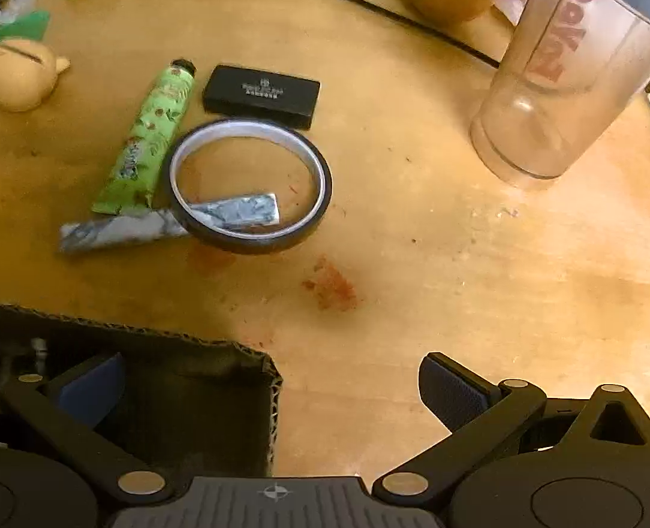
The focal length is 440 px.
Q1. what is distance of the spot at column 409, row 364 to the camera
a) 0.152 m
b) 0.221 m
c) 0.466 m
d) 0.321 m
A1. b

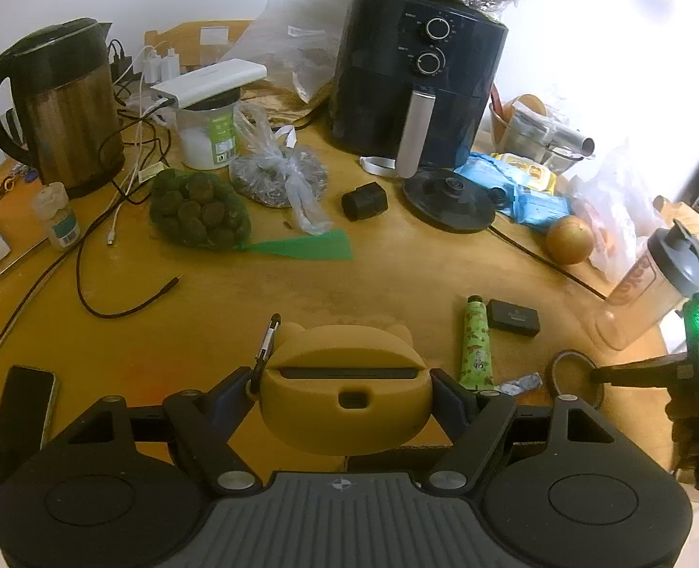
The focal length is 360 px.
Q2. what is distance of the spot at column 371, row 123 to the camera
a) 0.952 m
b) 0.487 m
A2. b

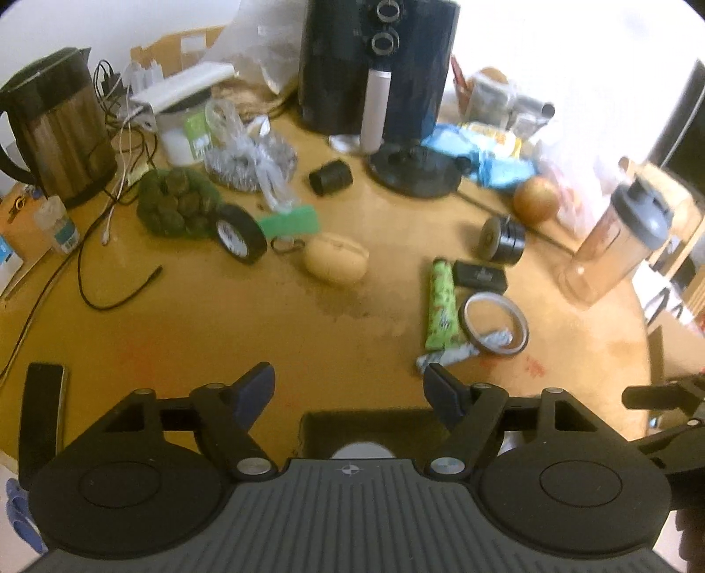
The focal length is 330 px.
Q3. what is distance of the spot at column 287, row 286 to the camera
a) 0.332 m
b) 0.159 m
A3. a

